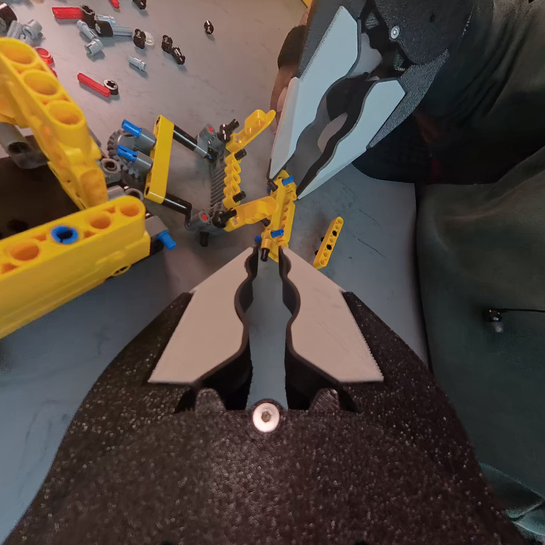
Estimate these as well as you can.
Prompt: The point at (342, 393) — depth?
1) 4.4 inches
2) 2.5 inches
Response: 2

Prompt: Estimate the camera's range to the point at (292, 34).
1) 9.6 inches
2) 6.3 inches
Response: 2

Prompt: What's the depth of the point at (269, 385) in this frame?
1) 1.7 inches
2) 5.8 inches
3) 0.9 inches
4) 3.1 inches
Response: 2

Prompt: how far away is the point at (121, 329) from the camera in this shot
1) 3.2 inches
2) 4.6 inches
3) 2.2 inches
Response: 2

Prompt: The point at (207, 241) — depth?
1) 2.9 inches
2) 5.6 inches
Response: 2

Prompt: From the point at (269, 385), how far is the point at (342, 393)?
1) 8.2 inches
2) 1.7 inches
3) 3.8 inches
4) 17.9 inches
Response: 3

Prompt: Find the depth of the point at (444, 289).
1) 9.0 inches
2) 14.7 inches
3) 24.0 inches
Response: 1

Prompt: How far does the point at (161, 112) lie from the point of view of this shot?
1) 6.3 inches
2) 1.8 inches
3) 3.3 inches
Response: 1

